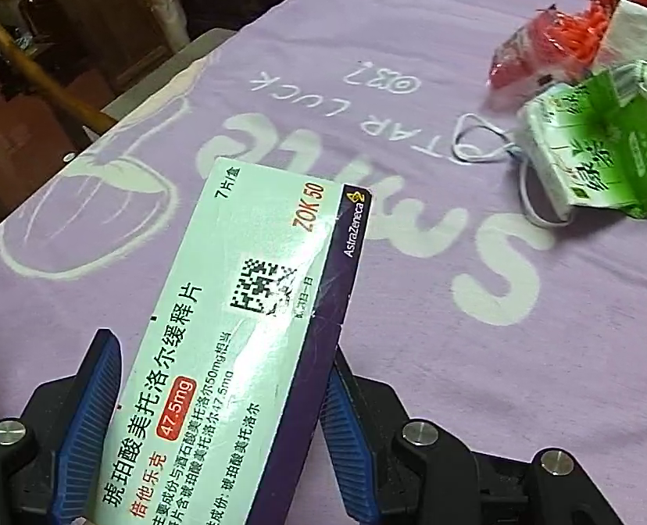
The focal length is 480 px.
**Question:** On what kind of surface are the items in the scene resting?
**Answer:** The items are resting on a light purple cloth printed with pale lettering and drawings.

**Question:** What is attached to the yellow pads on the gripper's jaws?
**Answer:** The pads on the gripper's jaws are blue rather than yellow, and they are attached to black jaws.

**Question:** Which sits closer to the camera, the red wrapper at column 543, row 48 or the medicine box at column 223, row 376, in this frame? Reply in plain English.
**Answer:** That's the medicine box.

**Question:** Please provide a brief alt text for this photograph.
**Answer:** A black gripper with its jaws on either side of a pale green and purple medicine box above a printed cloth.

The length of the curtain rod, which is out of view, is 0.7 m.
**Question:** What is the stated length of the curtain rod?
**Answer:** The stated length of the curtain rod is 0.7 m.

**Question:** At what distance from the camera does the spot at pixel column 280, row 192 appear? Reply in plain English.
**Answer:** About 123 mm.

